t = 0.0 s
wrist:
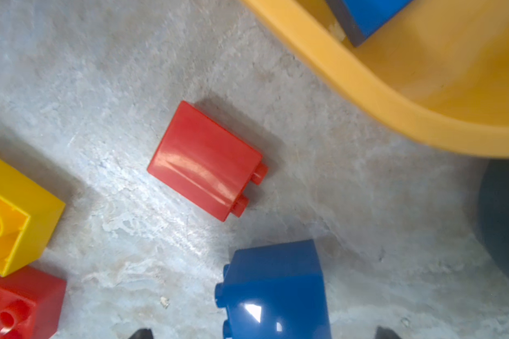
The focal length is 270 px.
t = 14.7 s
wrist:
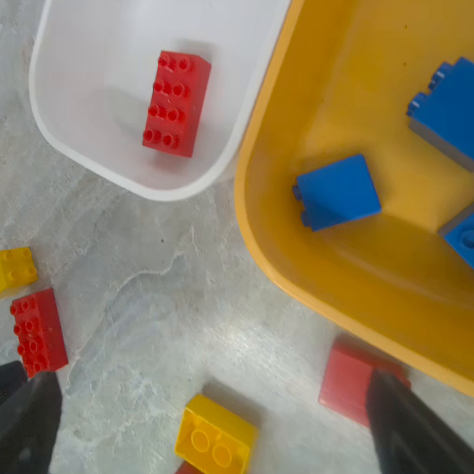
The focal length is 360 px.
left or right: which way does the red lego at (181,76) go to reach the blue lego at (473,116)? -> right
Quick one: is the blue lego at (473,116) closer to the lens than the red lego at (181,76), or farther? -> closer
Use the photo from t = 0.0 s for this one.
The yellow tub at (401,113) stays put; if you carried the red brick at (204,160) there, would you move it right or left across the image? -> right
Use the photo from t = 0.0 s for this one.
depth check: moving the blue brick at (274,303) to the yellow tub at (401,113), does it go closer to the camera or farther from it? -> closer
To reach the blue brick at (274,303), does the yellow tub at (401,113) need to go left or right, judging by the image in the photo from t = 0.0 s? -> left
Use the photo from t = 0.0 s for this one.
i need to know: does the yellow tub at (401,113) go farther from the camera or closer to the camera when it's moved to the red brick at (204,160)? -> farther
